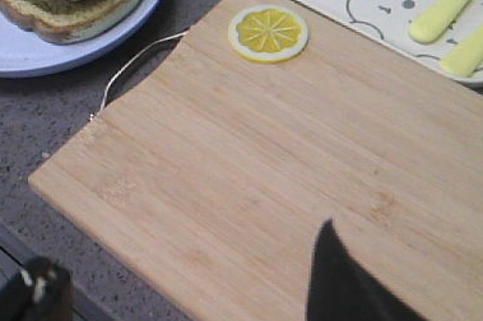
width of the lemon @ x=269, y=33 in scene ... 2.3 inches
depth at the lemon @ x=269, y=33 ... 18.1 inches
